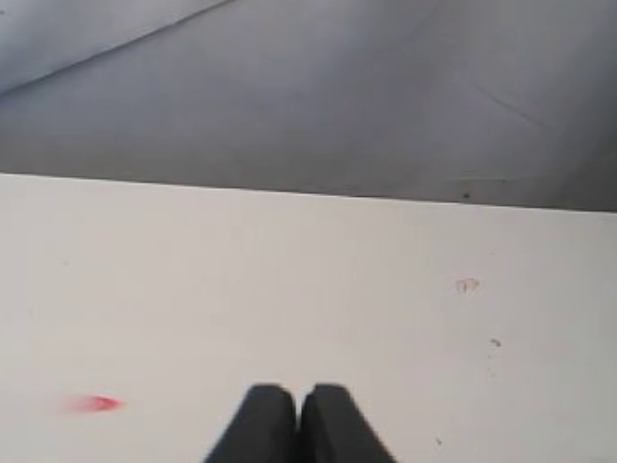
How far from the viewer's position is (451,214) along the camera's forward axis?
69.9 cm

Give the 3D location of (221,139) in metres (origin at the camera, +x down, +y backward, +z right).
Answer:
(-0.105, -1.005, -0.099)

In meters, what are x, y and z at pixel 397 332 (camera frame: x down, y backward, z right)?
(0.062, -0.539, 0.054)

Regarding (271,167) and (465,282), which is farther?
(271,167)

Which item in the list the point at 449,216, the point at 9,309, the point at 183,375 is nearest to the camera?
the point at 183,375

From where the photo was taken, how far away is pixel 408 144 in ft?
3.287

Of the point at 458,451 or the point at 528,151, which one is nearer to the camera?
the point at 458,451

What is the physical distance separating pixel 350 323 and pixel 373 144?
486 millimetres

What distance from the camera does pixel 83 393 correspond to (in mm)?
471

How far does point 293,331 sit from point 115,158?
0.546 meters

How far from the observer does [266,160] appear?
3.334 ft

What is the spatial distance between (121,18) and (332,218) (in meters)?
0.393

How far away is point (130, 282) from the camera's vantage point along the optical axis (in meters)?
0.583

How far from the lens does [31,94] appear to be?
981mm

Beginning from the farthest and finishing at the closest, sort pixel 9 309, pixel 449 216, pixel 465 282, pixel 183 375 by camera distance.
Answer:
pixel 449 216
pixel 465 282
pixel 9 309
pixel 183 375

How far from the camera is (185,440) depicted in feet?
1.445

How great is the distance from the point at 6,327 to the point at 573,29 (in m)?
0.666

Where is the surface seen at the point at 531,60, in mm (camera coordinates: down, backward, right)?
(-181, -950, 236)

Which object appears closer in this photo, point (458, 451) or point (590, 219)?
point (458, 451)

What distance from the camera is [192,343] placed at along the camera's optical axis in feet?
1.706

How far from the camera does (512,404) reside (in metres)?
0.478

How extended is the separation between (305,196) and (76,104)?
0.385 meters

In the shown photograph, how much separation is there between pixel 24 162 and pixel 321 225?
19.35 inches
